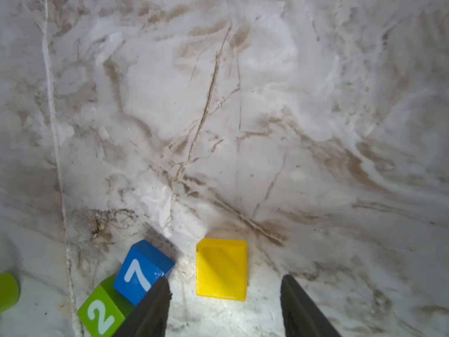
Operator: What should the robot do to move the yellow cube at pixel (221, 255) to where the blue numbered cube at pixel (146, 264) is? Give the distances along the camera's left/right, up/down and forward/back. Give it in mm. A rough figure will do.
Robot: Left by 49 mm, then down by 9 mm, then forward by 11 mm
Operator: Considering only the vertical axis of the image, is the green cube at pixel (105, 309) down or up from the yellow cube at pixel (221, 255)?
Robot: Down
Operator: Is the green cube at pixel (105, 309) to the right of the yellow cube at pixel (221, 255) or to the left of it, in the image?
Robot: Left
